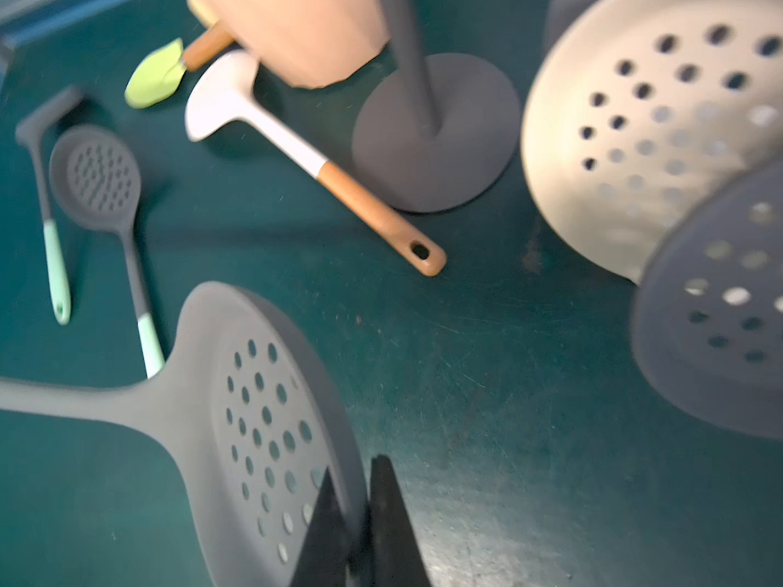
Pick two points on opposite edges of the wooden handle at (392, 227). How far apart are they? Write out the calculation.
Actual size ≈ 12.3 cm
Opposite edges: (321, 167), (441, 268)
Size in the image = √((441 - 321)² + (268 - 167)²) = 157 px
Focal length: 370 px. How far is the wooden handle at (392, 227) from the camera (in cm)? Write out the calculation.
Distance from the camera = focal length × actual size / size in the image = 370 × 12.3 / 157 = 29.0 cm
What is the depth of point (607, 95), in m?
0.15
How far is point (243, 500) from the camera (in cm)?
15.1
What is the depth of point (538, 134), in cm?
16.6
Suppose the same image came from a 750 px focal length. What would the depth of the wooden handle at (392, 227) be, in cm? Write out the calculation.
Distance from the camera = focal length × actual size / size in the image = 750 × 12.3 / 157 = 58.8 cm
